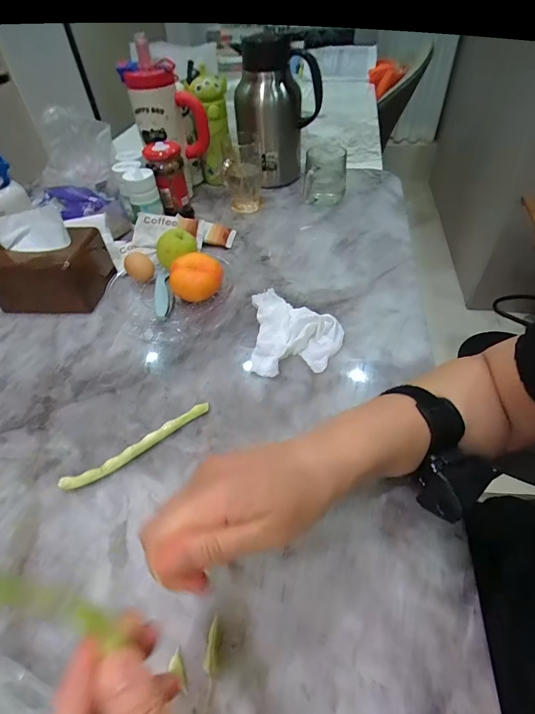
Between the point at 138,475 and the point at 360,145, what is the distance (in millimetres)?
1065

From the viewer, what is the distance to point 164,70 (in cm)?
57.8

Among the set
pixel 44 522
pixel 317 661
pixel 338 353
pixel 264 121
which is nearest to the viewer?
pixel 317 661

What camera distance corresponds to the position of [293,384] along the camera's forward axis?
432 millimetres

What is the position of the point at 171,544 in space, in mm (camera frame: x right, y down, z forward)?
(-51, 99, 193)

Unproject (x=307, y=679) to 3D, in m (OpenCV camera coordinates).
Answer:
(0.028, 0.224, 0.254)

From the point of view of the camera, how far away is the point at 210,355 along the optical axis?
46.9 centimetres

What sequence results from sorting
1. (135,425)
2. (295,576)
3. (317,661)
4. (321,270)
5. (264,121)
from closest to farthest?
(317,661) → (295,576) → (135,425) → (321,270) → (264,121)

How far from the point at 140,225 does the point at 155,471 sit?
42.9 cm

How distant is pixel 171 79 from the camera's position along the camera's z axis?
58.9cm

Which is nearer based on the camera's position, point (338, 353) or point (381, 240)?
point (338, 353)

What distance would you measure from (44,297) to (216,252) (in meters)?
0.270

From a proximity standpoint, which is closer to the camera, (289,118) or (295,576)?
(295,576)

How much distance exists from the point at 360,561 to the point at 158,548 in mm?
183

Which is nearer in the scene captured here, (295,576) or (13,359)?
(295,576)

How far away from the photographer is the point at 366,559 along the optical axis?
30.0cm

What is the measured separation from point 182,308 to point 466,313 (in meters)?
1.675

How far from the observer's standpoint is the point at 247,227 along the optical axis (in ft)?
2.278

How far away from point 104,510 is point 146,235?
1.456ft

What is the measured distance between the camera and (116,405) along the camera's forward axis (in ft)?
1.389

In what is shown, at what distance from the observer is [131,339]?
494mm

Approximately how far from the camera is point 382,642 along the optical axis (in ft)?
0.866

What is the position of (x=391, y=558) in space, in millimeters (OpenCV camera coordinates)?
(101, 165, 300)
